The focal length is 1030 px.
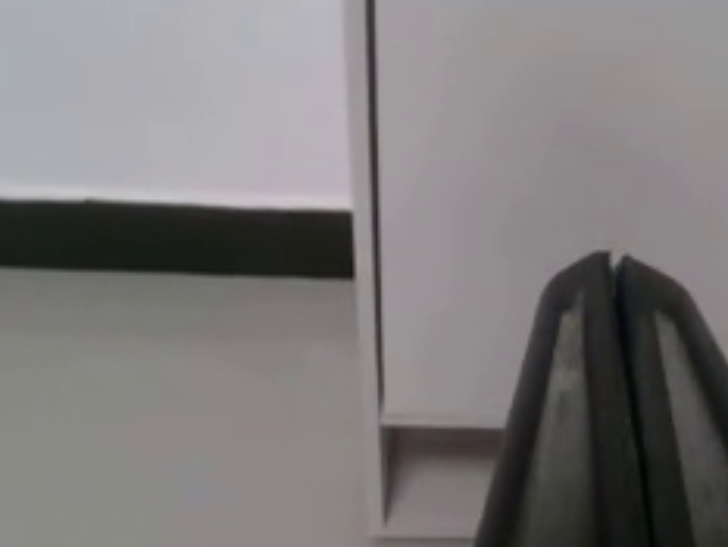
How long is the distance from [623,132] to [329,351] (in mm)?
435

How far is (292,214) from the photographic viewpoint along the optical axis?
89.2cm

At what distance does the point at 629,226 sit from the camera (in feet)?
1.748

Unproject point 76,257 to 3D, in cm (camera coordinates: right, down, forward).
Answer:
(-24.4, -1.2, 93.4)

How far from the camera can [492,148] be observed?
504 millimetres

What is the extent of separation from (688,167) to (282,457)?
1.400 ft

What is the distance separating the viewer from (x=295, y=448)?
81.1 cm

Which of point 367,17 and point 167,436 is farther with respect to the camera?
point 167,436

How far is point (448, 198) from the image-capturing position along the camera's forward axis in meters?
0.526

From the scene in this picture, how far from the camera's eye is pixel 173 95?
32.94 inches

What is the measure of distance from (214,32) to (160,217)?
177mm

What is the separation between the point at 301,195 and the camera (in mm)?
889

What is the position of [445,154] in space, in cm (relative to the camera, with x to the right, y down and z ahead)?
(4.1, -5.9, 50.9)

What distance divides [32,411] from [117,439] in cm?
7.4

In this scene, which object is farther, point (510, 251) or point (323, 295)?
point (323, 295)

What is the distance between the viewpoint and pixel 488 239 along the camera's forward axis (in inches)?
21.44

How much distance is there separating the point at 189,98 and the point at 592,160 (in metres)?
0.421

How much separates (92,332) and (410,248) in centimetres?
43.3

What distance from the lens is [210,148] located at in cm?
86.7

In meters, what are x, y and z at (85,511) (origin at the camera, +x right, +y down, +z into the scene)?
(-0.202, 0.176, 0.782)
